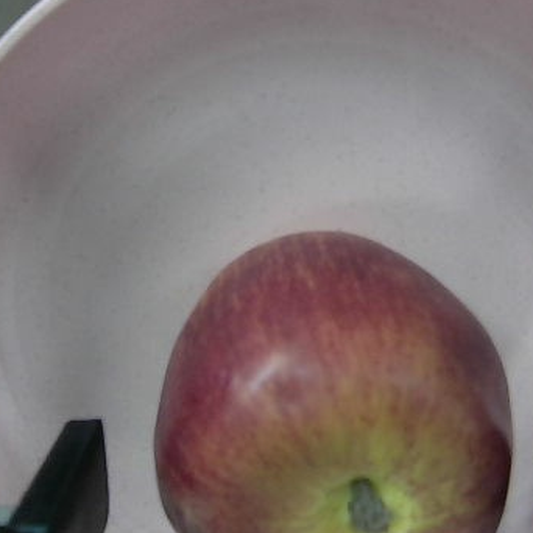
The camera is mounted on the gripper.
Give the depth of the plate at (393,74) relative to the camera.
(1) 16.5 centimetres
(2) 28.5 centimetres
1
How far laterally do the gripper fingers have to travel to be aligned with the plate?
1.6 centimetres to the right
How much do I need to move up or down, in my own frame, to center the gripper on the plate?
(1) 7.8 centimetres up
(2) 7.8 centimetres down
1
What's the z-distance of the apple from the camera?
(1) 21.8 centimetres
(2) 12.2 centimetres
(3) 38.9 centimetres
2
